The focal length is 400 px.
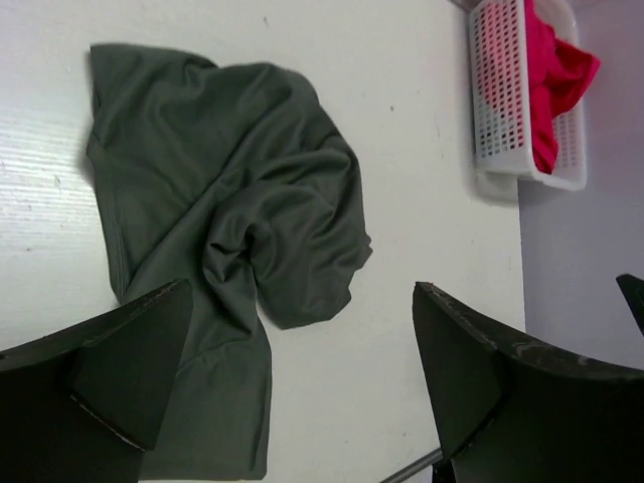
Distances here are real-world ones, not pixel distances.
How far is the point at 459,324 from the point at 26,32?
0.34m

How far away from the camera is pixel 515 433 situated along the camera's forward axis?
0.07 meters

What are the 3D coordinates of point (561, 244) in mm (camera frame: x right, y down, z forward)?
(478, -3, 756)

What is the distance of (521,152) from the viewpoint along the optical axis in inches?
22.69

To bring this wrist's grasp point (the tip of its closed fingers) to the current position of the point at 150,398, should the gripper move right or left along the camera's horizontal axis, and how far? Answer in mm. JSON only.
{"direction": "left", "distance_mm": 42}

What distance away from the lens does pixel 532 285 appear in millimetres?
791

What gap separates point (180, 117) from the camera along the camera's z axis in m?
0.33

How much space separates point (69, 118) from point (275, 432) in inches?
13.05

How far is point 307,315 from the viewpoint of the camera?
0.39 metres

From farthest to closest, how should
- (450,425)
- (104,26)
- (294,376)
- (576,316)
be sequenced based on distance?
(576,316) → (294,376) → (104,26) → (450,425)

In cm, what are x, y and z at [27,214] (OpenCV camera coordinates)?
(-20.0, -2.1, 27.3)

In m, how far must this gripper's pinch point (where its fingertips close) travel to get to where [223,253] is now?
0.19

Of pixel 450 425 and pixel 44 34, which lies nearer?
pixel 450 425

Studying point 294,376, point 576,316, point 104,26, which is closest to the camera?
point 104,26

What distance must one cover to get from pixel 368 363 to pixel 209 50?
1.260 ft

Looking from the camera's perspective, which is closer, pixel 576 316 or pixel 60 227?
pixel 60 227

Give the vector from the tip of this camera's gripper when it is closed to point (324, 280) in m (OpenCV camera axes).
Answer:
(0.015, 0.018, 0.240)

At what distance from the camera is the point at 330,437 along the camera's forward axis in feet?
1.44

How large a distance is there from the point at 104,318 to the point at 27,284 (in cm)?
22.1

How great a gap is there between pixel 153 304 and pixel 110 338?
0.083ft

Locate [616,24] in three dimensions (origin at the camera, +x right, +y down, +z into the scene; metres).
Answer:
(0.538, -0.393, 0.698)

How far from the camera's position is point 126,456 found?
10.0 cm

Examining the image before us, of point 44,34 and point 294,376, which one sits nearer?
point 44,34

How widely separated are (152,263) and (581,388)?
12.25 inches

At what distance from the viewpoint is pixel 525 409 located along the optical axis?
0.07m

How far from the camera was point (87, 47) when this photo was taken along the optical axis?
30.2cm

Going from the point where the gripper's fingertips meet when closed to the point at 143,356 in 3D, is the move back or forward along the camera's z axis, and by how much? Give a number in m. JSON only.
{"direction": "back", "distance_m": 0.040}
